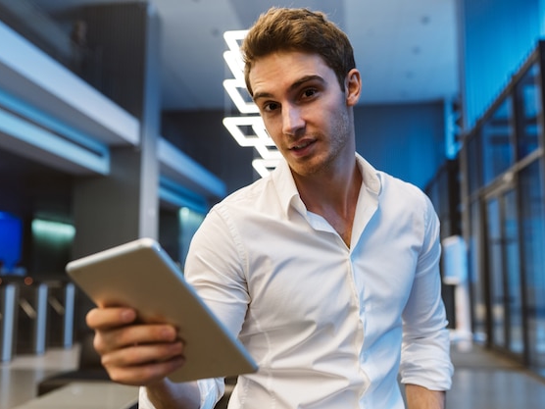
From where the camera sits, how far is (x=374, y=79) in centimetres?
216

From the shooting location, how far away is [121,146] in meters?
9.54

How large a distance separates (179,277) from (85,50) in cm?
841

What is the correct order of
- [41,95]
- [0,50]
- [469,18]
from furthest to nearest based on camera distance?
[41,95] → [0,50] → [469,18]

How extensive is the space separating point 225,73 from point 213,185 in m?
0.67

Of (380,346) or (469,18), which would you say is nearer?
(380,346)

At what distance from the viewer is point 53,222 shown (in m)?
17.1

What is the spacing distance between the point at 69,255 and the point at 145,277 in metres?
17.8

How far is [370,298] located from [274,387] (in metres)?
0.24

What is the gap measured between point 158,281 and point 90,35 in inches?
344

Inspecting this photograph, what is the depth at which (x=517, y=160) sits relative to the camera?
6.09 meters

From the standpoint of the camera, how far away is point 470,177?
8.58 m

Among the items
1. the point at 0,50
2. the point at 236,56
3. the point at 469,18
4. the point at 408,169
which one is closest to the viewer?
the point at 236,56

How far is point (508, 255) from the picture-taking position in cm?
680

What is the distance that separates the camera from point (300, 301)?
1.02 meters

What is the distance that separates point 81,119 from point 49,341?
10.6 ft

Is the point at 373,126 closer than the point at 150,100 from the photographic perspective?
Yes

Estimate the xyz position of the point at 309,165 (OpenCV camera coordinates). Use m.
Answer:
(0.07, -0.07, 1.05)

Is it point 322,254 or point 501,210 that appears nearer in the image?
point 322,254

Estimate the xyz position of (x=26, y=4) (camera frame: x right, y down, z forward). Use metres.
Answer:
(-2.95, -2.40, 6.85)

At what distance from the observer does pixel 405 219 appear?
3.87 feet

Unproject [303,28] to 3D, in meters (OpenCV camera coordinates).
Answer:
(0.06, -0.32, 1.04)

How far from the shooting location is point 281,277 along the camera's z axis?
1.02m
